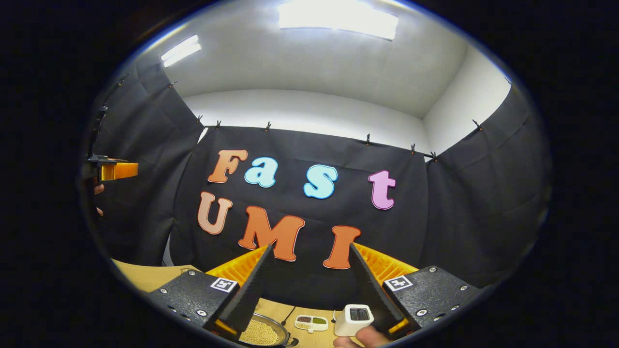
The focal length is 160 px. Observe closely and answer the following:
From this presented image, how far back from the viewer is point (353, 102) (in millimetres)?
1642

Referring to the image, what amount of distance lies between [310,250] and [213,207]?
26.11 inches

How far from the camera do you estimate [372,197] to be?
79.8 cm

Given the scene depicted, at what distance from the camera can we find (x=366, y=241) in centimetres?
73.8

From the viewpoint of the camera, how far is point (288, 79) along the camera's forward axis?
5.331 feet

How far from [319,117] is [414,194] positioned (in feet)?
4.298

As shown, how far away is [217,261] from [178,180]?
28.81 inches

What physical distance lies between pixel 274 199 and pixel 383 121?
5.154 feet

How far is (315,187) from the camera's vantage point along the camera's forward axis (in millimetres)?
844

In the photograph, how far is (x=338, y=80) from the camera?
1.515 m

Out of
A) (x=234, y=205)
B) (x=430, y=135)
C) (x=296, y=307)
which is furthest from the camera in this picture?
(x=430, y=135)

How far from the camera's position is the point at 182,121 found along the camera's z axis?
87.8cm

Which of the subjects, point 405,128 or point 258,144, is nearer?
point 258,144

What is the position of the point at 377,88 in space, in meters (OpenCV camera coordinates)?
(0.865, -1.420, 1.459)

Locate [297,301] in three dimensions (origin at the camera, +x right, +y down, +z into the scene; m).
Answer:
(-0.059, 0.688, 0.647)

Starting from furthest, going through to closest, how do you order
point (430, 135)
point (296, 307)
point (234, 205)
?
point (430, 135), point (234, 205), point (296, 307)

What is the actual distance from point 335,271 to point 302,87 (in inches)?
89.90

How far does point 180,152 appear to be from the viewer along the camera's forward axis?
946mm

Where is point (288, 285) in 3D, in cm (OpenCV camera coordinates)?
(-9.9, 57.0, 68.0)

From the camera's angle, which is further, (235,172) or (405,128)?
(405,128)

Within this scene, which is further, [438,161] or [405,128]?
[405,128]

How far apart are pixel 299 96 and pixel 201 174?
1554 mm

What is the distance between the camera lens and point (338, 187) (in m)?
0.832
